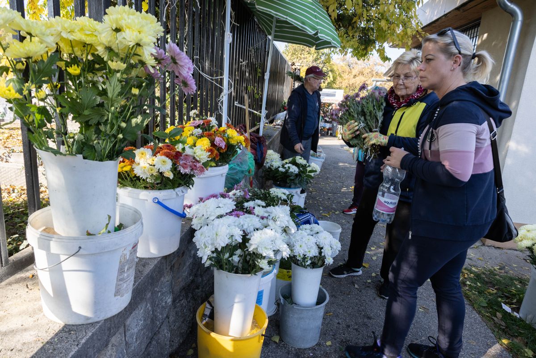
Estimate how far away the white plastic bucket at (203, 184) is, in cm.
246.7
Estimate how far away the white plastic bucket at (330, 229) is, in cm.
359.9
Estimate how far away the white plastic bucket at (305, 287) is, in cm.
245.5
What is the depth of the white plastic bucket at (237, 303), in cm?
201.6
